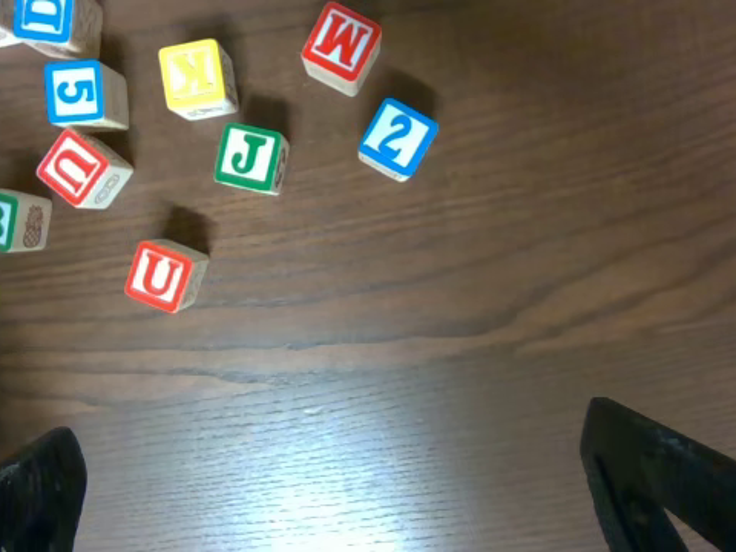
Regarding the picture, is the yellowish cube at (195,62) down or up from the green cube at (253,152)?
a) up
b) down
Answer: a) up
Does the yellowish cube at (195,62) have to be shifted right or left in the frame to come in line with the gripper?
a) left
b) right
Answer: b) right
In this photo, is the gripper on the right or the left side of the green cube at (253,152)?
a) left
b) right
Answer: b) right
